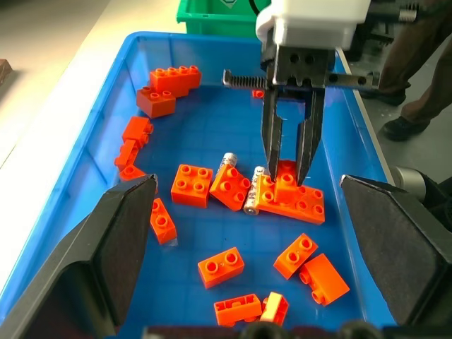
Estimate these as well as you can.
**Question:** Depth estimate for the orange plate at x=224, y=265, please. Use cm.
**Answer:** Looks like 18 cm.

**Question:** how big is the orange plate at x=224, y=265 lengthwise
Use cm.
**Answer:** Approximately 3 cm.

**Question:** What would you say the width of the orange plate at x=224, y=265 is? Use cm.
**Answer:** 2 cm

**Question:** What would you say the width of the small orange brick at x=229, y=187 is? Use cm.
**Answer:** Probably around 3 cm.

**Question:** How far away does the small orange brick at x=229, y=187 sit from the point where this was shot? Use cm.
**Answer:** Maybe 22 cm.

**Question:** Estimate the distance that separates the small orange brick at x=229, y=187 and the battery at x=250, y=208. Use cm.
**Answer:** ~2 cm

